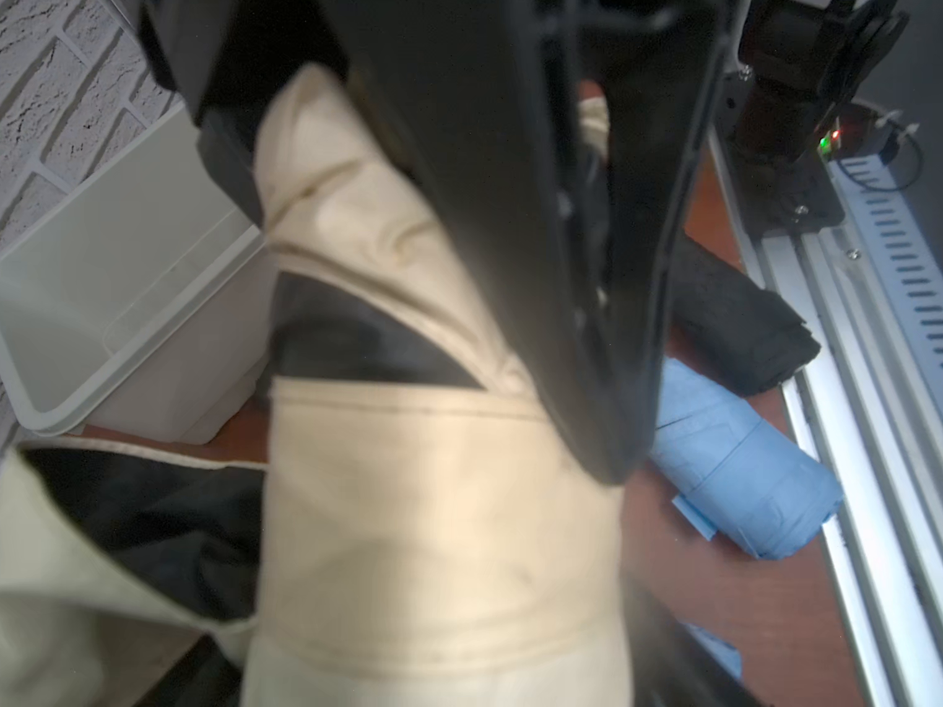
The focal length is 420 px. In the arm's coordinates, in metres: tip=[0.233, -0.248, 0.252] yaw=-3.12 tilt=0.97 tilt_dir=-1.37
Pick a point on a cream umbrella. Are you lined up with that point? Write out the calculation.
Cream umbrella: at (429, 542)
Spot straight below the gripper: (531, 580)
Offset right in the image ≈ 0.010 m, after correcting for the viewing angle (in raw pixels, the point is left of the landing spot)
Offset up in the image ≈ 0.005 m
Image right, in the arm's axes = (cos(yaw), sin(yaw)) = (cos(-3.12), sin(-3.12)) = (-1.000, -0.022)
Image up, in the arm's axes = (-sin(yaw), cos(yaw)) = (0.022, -1.000)
Move = offset right · image right + offset up · image up = 0.010 · (-1.000, -0.022) + 0.005 · (0.022, -1.000) = (-0.010, -0.005) m
Goal = tip + move = (0.233, -0.248) + (-0.010, -0.005) = (0.223, -0.253) m
Distance to move = √((-0.010)² + (-0.005)²) = 0.011 m
Lined up (within 0.02 m)? 0.011 < 0.02, so yes
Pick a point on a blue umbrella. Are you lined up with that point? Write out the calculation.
Blue umbrella: at (743, 466)
Spot straight below the gripper: (531, 580)
Offset right in the image ≈ 0.142 m
Offset up in the image ≈ 0.060 m
Image right, in the arm's axes = (cos(yaw), sin(yaw)) = (cos(-3.12), sin(-3.12)) = (-1.000, -0.022)
Image up, in the arm's axes = (-sin(yaw), cos(yaw)) = (0.022, -1.000)
Move = offset right · image right + offset up · image up = 0.142 · (-1.000, -0.022) + 0.060 · (0.022, -1.000) = (-0.141, -0.063) m
Goal = tip + move = (0.233, -0.248) + (-0.141, -0.063) = (0.092, -0.311) m
Distance to move = √((-0.141)² + (-0.063)²) = 0.154 m
Lined up (within 0.02 m)? 0.154 ≥ 0.02, so no
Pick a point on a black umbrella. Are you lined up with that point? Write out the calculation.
Black umbrella: at (743, 324)
Spot straight below the gripper: (531, 580)
Offset right in the image ≈ 0.168 m
Offset up in the image ≈ 0.152 m
Image right, in the arm's axes = (cos(yaw), sin(yaw)) = (cos(-3.12), sin(-3.12)) = (-1.000, -0.022)
Image up, in the arm's axes = (-sin(yaw), cos(yaw)) = (0.022, -1.000)
Move = offset right · image right + offset up · image up = 0.168 · (-1.000, -0.022) + 0.152 · (0.022, -1.000) = (-0.165, -0.156) m
Goal = tip + move = (0.233, -0.248) + (-0.165, -0.156) = (0.068, -0.404) m
Distance to move = √((-0.165)² + (-0.156)²) = 0.227 m
Lined up (within 0.02 m)? 0.227 ≥ 0.02, so no
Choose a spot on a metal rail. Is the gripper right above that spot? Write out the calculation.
Metal rail: at (891, 415)
Spot straight below the gripper: (531, 580)
Offset right in the image ≈ 0.257 m
Offset up in the image ≈ 0.095 m
Image right, in the arm's axes = (cos(yaw), sin(yaw)) = (cos(-3.12), sin(-3.12)) = (-1.000, -0.022)
Image up, in the arm's axes = (-sin(yaw), cos(yaw)) = (0.022, -1.000)
Move = offset right · image right + offset up · image up = 0.257 · (-1.000, -0.022) + 0.095 · (0.022, -1.000) = (-0.255, -0.101) m
Goal = tip + move = (0.233, -0.248) + (-0.255, -0.101) = (-0.022, -0.349) m
Distance to move = √((-0.255)² + (-0.101)²) = 0.274 m
Lined up (within 0.02 m)? 0.274 ≥ 0.02, so no
